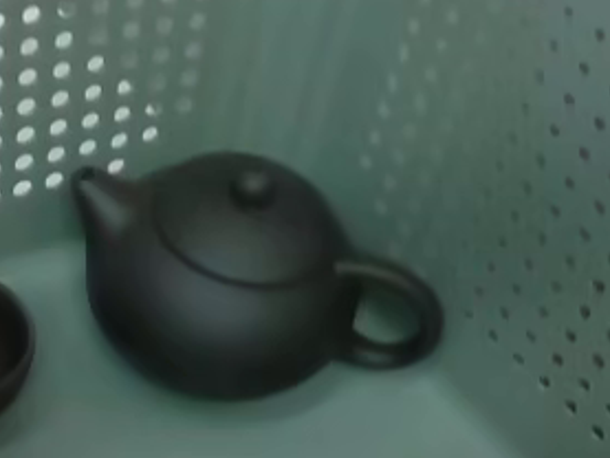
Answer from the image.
Relative to the camera, the black teapot at 230,280 sits at a depth of 0.364 m.
Of the spot at 503,16 and the spot at 450,452, the one sitting further away is the spot at 450,452.
The distance between the lens and the spot at 58,360 is 0.387 m.
